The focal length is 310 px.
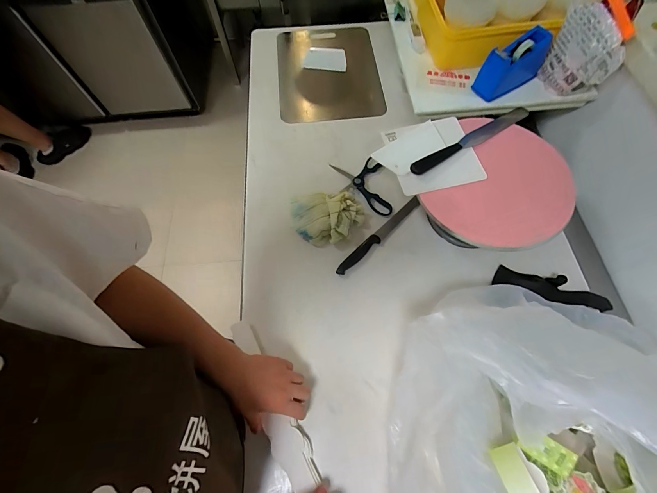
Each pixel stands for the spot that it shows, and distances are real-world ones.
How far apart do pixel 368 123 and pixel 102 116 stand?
195.0cm

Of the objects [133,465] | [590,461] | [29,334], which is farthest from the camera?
[590,461]

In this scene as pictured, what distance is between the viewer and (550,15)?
611 millimetres

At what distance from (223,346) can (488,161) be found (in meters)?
0.575

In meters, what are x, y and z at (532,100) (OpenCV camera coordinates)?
(0.435, -0.312, 0.652)

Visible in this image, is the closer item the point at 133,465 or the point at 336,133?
the point at 133,465

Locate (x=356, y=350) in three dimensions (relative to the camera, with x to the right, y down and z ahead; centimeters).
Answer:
(6.0, 22.3, 65.9)

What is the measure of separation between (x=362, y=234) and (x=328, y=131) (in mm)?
312

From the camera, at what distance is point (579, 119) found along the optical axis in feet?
2.249

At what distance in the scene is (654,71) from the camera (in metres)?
0.530

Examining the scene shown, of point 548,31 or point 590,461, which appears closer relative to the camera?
point 590,461

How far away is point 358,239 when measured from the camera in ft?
2.209

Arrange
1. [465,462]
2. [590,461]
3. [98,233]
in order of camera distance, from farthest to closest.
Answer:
1. [590,461]
2. [465,462]
3. [98,233]

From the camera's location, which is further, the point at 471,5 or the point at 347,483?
the point at 471,5

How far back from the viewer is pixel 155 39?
5.264ft

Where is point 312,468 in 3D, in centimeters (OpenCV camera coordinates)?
(-2.6, 36.1, 49.6)

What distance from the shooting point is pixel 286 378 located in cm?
49.7

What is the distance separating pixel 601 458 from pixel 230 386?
1.952 feet

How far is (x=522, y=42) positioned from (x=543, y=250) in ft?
1.326

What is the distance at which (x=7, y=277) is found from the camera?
0.190 metres

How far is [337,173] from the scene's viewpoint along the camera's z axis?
73.2 cm

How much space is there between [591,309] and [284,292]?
22.91 inches

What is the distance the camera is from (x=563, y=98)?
0.639 m
